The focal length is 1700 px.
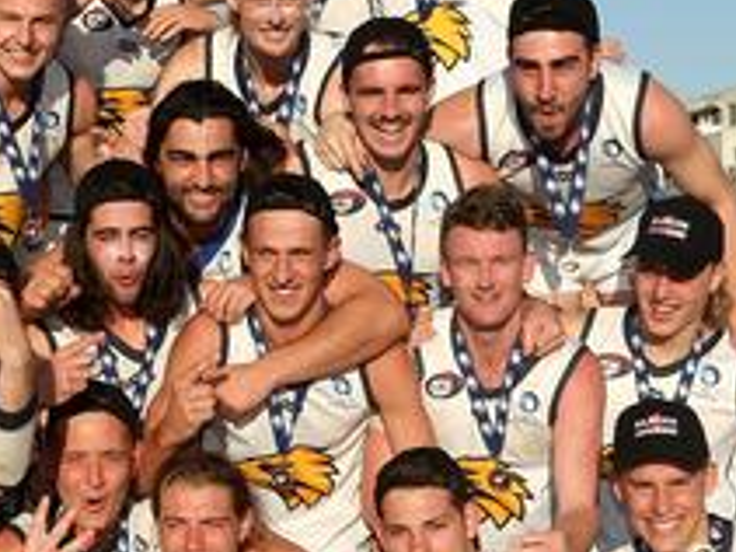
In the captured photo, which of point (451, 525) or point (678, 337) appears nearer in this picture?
point (451, 525)

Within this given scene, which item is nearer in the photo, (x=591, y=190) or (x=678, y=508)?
(x=678, y=508)

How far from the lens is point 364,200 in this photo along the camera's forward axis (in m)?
6.23

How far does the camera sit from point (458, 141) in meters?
6.60

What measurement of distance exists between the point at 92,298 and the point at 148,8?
2.06 m

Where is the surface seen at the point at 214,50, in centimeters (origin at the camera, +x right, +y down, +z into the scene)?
(-62, -91, 689)

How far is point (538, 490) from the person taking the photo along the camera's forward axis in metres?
5.73

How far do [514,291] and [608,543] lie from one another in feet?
2.94

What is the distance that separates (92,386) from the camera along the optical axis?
5297 millimetres

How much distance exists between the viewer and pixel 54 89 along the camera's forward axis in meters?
6.47

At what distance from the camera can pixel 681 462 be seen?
199 inches

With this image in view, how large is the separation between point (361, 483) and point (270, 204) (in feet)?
3.22

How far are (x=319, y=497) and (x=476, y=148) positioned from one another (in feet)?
5.39

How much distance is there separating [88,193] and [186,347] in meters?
0.60

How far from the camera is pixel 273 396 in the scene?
5.52 metres

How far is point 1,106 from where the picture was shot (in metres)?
6.18

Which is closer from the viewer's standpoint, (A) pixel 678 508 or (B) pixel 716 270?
(A) pixel 678 508

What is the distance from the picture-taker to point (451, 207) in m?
5.72

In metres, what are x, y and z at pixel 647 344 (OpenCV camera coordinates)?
(0.93, 0.23, 5.89)

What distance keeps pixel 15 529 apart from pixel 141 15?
2718 millimetres

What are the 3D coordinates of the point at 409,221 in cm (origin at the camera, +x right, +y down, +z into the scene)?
(15, -19, 624)
